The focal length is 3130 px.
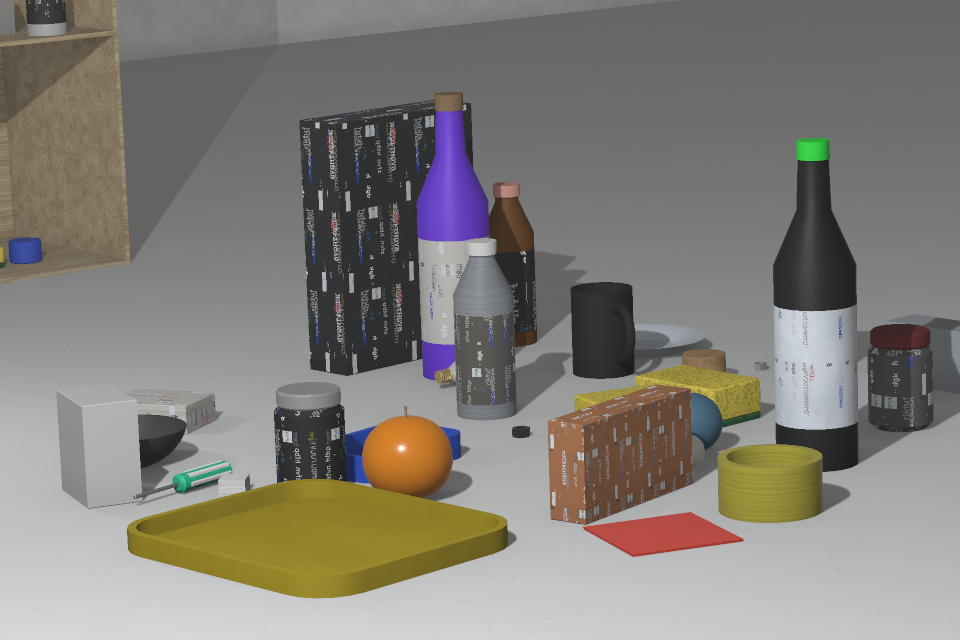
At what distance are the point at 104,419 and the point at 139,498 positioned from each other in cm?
8.2

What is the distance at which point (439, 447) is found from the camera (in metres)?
2.786

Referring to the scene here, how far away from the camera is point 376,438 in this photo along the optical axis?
2788 millimetres

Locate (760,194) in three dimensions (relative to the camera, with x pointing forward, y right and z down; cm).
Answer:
(449.5, 40.3, -18.0)

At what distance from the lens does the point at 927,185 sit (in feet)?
14.849

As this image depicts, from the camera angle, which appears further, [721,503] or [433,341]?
[433,341]

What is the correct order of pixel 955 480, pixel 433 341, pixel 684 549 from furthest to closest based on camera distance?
pixel 433 341 > pixel 955 480 > pixel 684 549

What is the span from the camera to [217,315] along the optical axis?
3720mm

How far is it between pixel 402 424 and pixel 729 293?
103.6 cm

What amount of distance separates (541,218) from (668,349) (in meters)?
0.984

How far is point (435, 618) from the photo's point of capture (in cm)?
244.3

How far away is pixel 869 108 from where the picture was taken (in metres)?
5.399

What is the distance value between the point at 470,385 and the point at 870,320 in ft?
2.078

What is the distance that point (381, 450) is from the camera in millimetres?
2779

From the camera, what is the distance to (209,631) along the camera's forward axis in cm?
242.9

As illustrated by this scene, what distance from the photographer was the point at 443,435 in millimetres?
2800

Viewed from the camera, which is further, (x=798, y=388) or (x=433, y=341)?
(x=433, y=341)

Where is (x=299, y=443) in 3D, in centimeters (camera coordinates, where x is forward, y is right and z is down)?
(282.4, -16.3, 11.1)

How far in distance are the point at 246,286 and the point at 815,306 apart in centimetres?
122.3

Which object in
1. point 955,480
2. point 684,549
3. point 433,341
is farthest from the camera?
point 433,341

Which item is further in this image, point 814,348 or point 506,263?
point 506,263

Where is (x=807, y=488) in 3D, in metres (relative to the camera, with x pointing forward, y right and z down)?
(2.698, 0.282, 0.145)

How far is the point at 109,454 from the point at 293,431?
0.167 m
